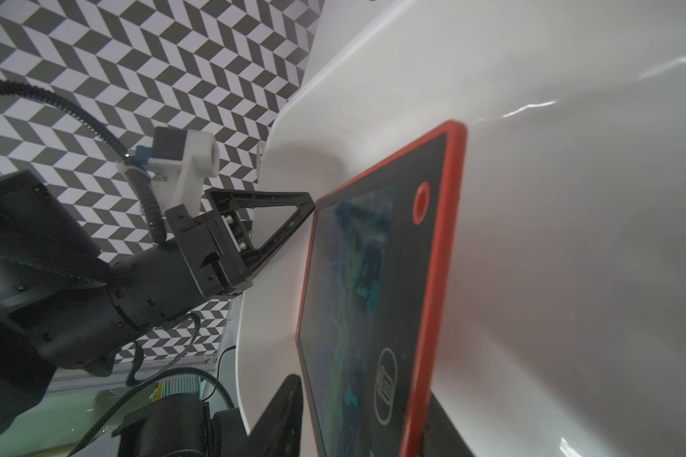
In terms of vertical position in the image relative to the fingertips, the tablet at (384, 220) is further up.
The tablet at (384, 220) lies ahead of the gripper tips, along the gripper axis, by 2.5 cm.
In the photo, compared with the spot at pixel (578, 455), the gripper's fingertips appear higher.
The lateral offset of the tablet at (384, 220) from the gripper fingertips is 2.0 cm right.
